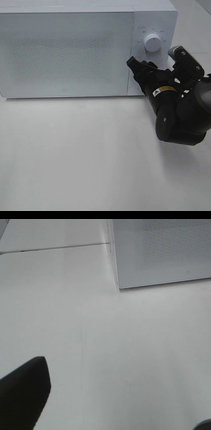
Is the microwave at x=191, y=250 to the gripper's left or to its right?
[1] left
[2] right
[2]
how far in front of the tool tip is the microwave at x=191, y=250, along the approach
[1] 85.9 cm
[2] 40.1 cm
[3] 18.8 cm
[2]
